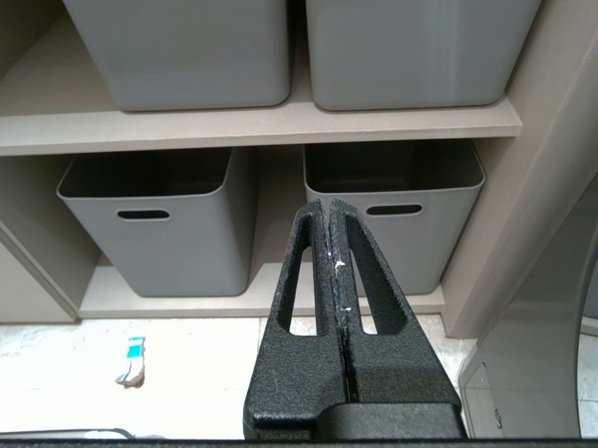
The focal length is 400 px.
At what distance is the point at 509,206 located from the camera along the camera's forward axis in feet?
1.685

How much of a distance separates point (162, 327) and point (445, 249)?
1.842ft

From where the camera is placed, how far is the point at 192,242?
661 mm

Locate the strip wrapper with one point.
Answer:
(132, 361)

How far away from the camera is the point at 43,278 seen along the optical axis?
0.701m

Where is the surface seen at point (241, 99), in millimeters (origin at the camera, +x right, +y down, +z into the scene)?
(-72, -155, 501)

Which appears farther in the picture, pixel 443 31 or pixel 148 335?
pixel 148 335

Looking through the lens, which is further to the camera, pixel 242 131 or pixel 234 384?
pixel 234 384

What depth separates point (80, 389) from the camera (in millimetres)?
732

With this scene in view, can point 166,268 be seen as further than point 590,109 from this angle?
Yes

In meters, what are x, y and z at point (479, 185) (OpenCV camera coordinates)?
(0.247, -0.054, 0.556)

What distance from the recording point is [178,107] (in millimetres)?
514

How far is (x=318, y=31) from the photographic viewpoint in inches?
16.66

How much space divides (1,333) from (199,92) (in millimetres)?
699

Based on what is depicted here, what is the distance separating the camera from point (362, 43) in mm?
426

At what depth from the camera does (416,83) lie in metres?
0.462

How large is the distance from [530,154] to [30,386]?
901 mm

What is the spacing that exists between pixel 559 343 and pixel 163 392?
2.057 feet
